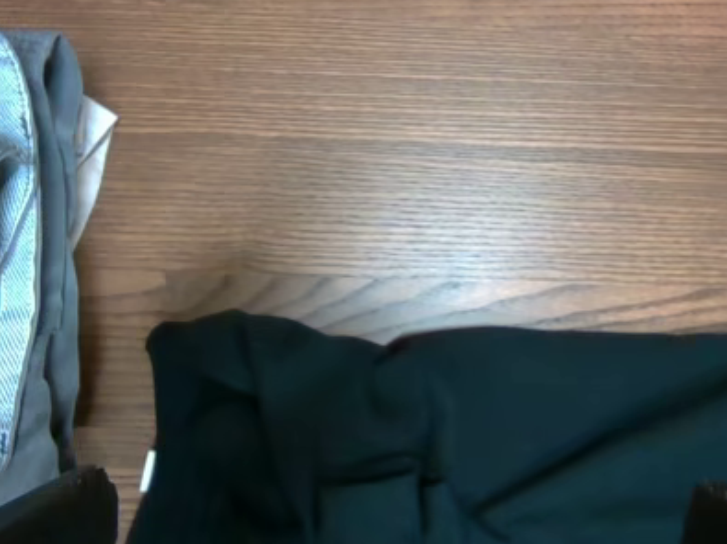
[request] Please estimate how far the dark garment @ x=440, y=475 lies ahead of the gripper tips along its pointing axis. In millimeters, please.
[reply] about 216mm
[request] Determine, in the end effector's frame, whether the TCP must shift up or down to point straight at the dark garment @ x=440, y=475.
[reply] down
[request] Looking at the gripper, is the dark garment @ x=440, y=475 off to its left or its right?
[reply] right
